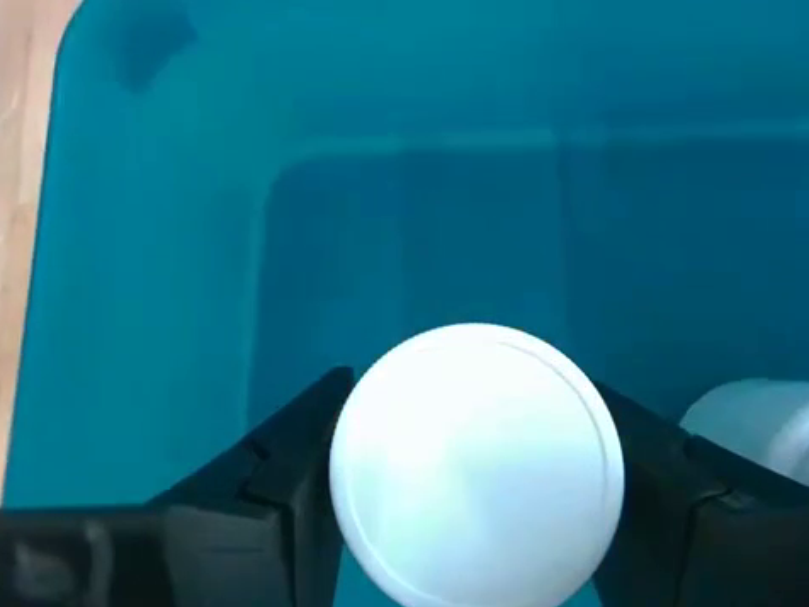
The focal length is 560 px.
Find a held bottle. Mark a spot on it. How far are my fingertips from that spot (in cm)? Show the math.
Where the fingertips would meet: pixel (464, 396), depth ≈ 10.9 cm
Held bottle: pixel (476, 468), depth ≈ 6.4 cm
Forward = object depth − fingertip depth = 6.4 − 10.9 = -4.5 cm
Right of the fingertips ≈ -0.3 cm
Down from the fingertips ≈ 0.1 cm
Straight-line distance = √(forward² + right² + down²) = √((-4.5)² + (-0.3)² + 0.1²) = 4.5 cm
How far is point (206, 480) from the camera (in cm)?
6.3
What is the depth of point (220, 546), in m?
0.043
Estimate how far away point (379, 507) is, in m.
0.064
